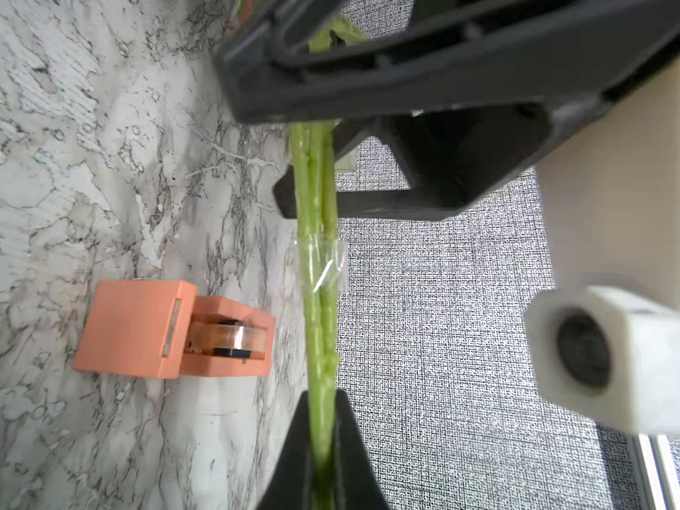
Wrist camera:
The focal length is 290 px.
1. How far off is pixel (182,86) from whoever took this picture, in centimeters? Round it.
22
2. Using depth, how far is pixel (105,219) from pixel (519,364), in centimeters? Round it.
60
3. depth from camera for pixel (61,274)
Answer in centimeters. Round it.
14
